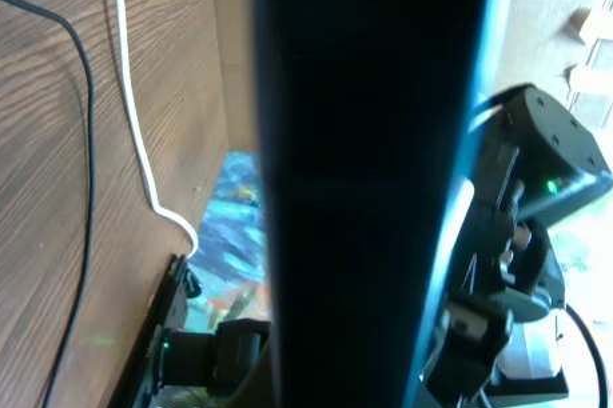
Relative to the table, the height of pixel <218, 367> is four inches.
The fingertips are nine inches off the table.
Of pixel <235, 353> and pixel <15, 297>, pixel <15, 297> is lower.
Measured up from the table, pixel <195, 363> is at three inches.
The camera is nine inches above the table.
